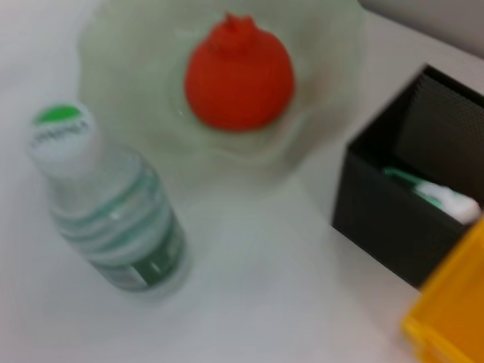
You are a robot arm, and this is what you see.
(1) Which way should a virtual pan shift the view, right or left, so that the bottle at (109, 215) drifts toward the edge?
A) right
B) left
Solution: A
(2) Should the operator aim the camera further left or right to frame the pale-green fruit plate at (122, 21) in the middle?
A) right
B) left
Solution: B
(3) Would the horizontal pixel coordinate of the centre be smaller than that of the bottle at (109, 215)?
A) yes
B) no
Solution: B
